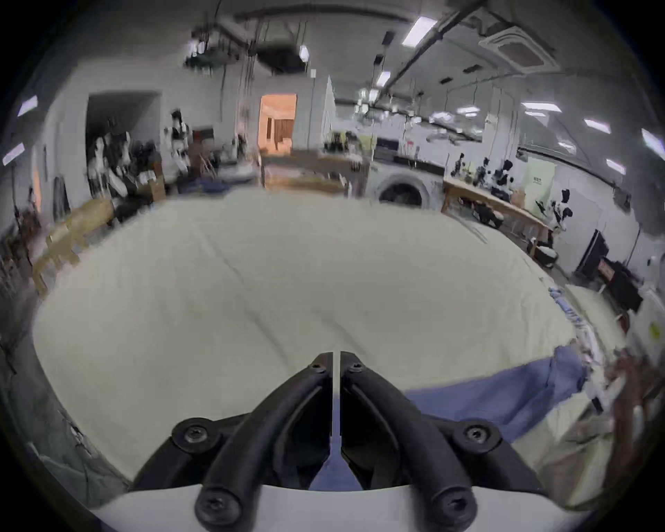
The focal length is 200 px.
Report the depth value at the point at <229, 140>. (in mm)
4391 mm
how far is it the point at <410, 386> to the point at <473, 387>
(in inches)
4.6 in
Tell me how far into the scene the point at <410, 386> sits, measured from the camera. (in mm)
228 mm
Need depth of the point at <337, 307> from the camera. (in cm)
33.8 cm
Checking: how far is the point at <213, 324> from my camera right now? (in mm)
265 mm
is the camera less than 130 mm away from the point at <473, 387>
no
